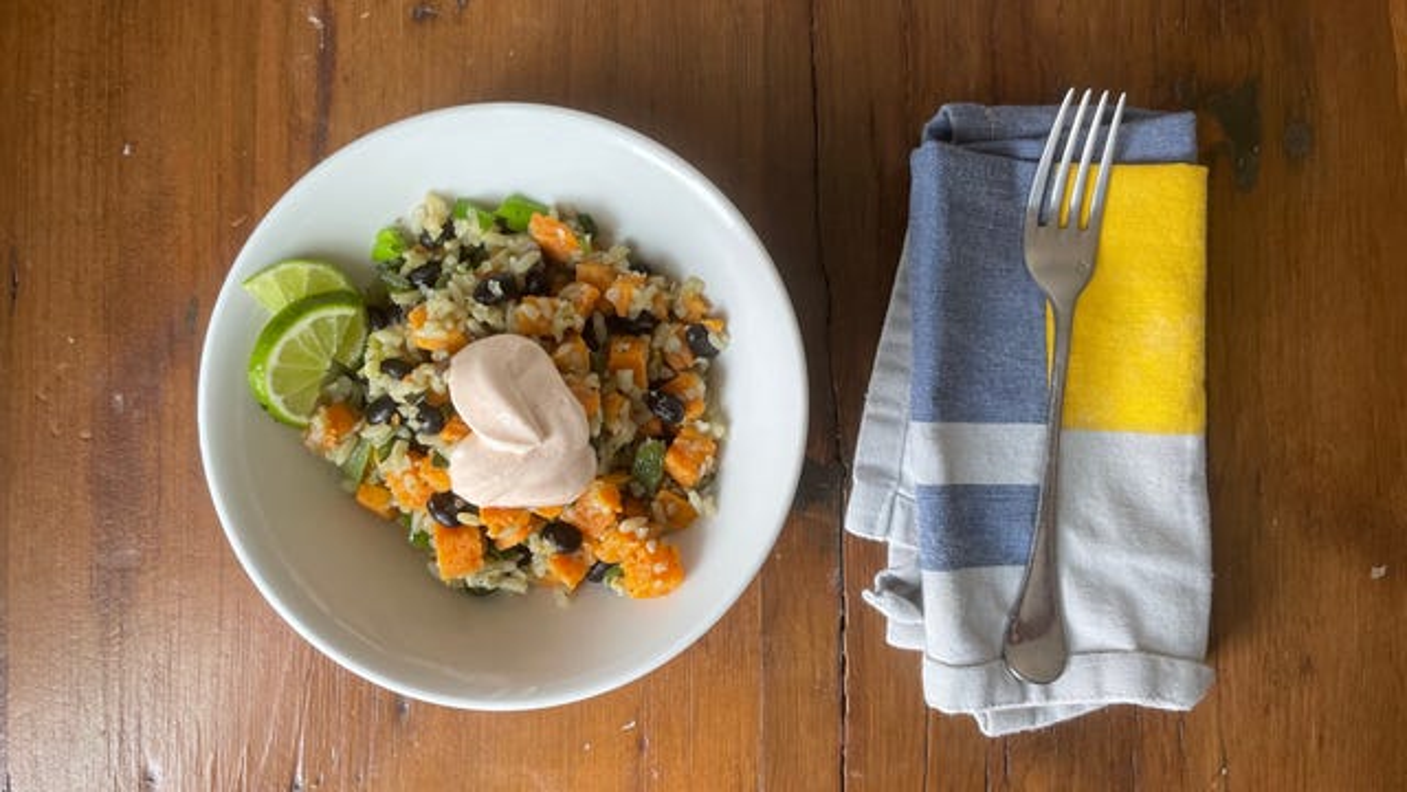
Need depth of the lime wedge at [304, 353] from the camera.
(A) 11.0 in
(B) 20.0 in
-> (B) 20.0 in
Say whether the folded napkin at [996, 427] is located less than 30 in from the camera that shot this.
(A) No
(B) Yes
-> (B) Yes
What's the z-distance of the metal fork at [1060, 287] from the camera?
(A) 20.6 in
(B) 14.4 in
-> (A) 20.6 in
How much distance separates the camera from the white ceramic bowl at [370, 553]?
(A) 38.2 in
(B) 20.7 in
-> (B) 20.7 in
